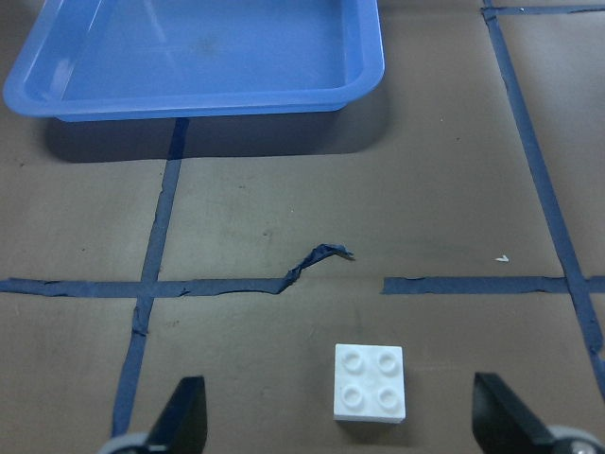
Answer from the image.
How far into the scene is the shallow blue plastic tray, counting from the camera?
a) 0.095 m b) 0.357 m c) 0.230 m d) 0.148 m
b)
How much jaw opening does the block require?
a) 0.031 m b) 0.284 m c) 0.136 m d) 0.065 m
a)
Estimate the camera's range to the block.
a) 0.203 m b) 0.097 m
a)
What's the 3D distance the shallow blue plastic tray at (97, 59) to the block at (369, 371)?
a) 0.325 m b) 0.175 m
a)
